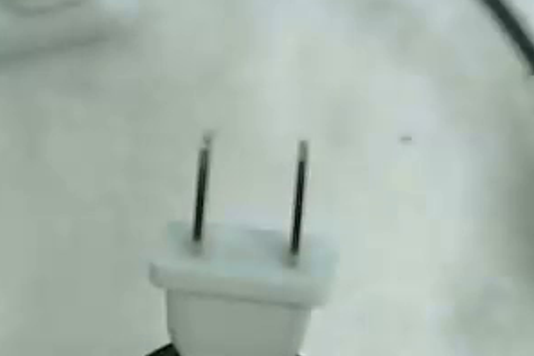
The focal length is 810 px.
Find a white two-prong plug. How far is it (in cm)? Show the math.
Position in the image: (243, 286)
Endpoints: (154, 262), (304, 327)
Span in the image = sqrt((304 - 154)^2 + (327 - 262)^2) = 163 px
True span ≈ 2.5 cm
Distance = focal length * true span / span in the image = 810 * 2.5 / 163 = 12.4 cm
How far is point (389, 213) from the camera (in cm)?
15.8
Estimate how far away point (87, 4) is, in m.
0.15
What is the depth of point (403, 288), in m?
0.16
